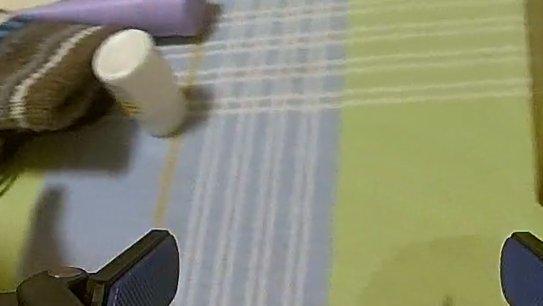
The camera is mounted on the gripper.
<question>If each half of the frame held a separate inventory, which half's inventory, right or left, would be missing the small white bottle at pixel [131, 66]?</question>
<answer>right</answer>
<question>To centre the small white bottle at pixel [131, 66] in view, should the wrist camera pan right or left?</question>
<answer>left</answer>
